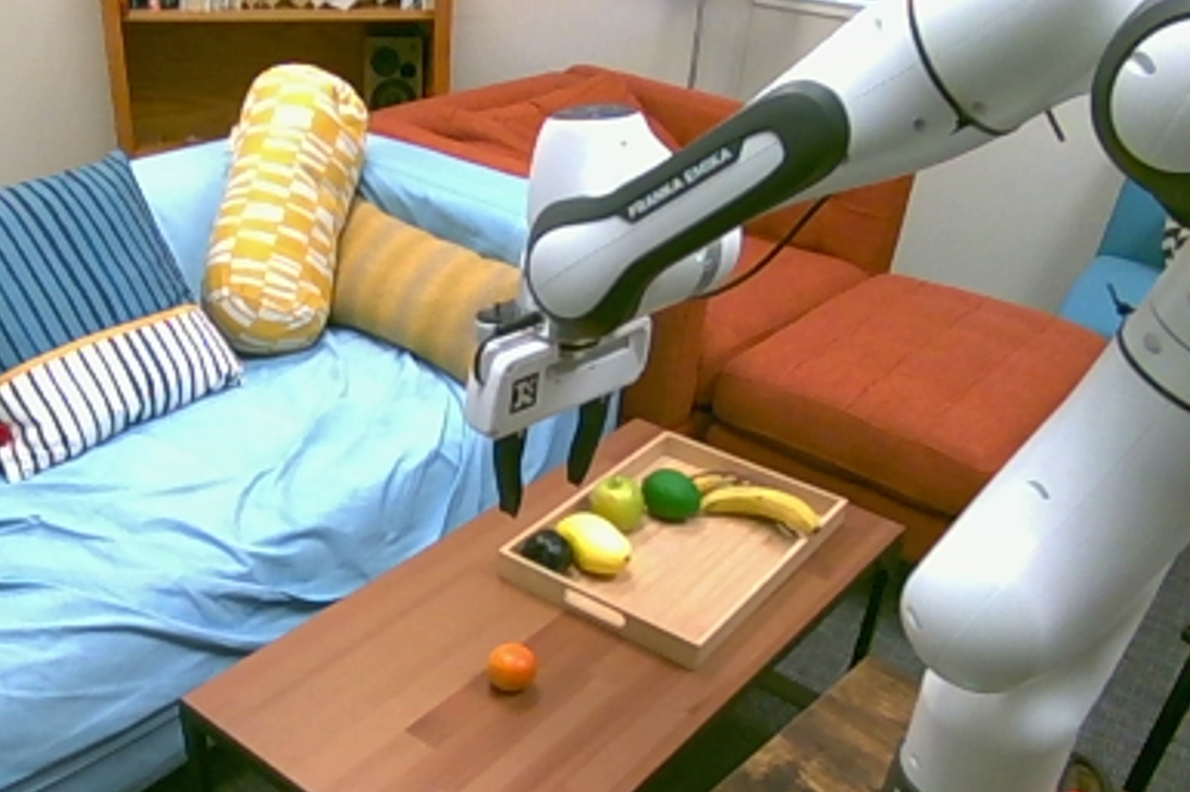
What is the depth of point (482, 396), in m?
1.006
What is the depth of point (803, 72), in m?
0.736
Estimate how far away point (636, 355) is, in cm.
110.6
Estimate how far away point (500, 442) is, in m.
1.069
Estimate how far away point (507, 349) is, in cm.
99.6
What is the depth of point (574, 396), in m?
1.071
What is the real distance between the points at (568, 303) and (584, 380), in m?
0.213
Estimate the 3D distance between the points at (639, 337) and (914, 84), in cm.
40.5
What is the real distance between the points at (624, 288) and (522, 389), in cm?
19.4
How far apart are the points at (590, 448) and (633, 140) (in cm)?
30.5
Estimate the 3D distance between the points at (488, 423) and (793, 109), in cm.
36.4
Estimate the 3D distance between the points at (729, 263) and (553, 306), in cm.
15.5
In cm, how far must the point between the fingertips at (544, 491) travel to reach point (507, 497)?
5.0
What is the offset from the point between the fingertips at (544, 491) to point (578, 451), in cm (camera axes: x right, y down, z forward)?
3.2, -3.8, 0.5
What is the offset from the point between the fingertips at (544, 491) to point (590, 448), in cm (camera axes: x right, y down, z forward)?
4.3, -4.0, -0.2
